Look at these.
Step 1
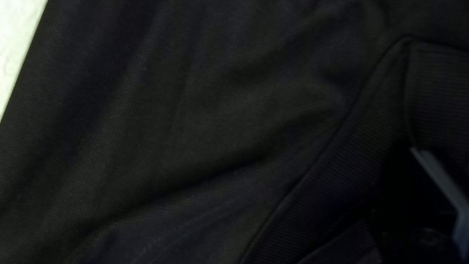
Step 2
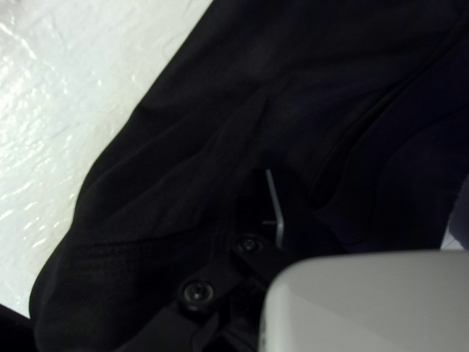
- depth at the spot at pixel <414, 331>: 2.4 inches.
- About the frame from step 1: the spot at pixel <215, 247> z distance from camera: 6.3 inches.
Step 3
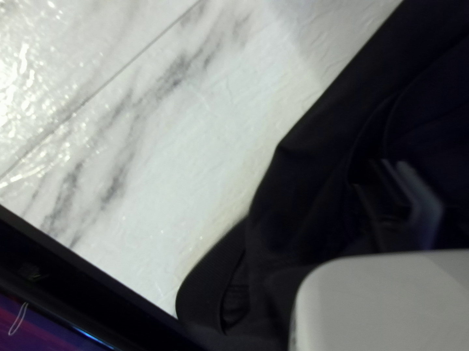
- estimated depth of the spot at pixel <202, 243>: 8.1 inches.
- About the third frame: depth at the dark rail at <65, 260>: 7.4 inches.
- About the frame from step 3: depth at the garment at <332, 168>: 7.8 inches.
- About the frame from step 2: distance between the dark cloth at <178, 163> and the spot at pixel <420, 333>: 4.3 inches.
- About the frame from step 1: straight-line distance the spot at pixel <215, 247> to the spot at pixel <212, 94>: 2.0 inches.
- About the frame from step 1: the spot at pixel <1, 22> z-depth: 5.8 inches.
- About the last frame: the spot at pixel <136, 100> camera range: 6.5 inches.
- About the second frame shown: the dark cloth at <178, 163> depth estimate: 5.9 inches.
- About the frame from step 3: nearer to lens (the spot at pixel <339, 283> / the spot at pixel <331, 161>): The spot at pixel <339, 283>.
